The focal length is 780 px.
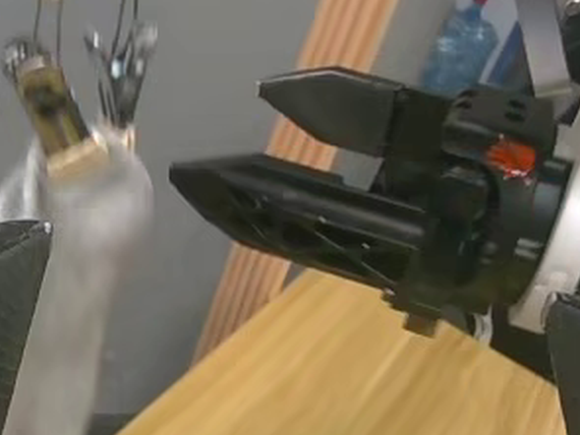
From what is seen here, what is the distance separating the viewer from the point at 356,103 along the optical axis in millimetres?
249

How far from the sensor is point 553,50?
189 millimetres

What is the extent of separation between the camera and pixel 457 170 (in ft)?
0.659

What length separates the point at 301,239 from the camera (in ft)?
0.662

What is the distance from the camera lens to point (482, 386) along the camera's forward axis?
1.837 feet

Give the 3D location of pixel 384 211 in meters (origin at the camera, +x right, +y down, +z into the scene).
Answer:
(0.024, -0.001, 0.199)

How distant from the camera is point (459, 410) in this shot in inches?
21.03

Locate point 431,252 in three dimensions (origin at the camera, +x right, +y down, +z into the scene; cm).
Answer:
(3.6, 0.9, 20.0)

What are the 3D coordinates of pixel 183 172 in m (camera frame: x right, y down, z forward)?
(-0.028, -0.012, 0.201)

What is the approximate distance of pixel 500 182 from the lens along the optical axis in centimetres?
19.8

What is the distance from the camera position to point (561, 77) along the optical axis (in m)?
0.192

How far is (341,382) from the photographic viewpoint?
53.9 cm
